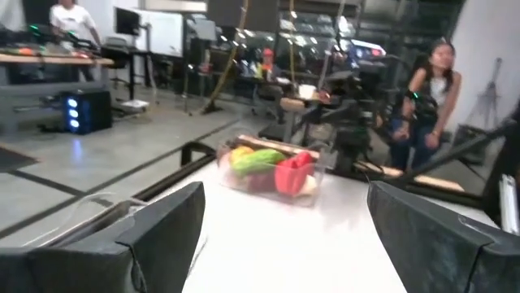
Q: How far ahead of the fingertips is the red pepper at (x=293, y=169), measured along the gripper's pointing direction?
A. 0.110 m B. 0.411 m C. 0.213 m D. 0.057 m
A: B.
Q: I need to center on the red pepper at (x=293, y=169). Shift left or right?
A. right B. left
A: A.
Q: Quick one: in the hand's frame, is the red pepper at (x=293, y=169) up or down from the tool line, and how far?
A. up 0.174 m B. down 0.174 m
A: B.
